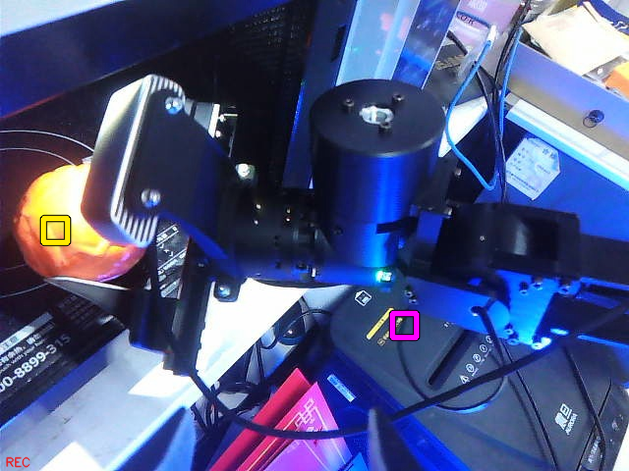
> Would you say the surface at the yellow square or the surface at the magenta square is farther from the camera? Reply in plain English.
The surface at the magenta square, it's more distant.
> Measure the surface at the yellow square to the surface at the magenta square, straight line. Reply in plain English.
~54.0 cm
